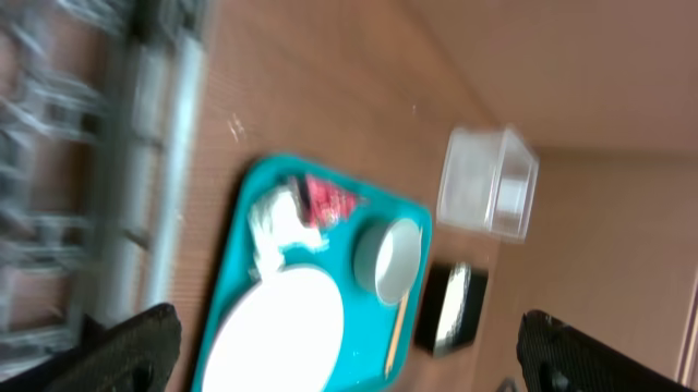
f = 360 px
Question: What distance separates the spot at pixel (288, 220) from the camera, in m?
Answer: 0.330m from the camera.

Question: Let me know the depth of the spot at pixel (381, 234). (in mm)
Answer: Looks like 460mm.

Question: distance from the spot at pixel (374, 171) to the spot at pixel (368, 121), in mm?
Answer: About 71mm apart.

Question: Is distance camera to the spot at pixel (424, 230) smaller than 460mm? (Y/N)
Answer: N

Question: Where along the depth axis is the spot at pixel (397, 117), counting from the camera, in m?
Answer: It's roughly 0.525m from the lens.

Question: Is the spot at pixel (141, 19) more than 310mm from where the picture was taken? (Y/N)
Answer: N

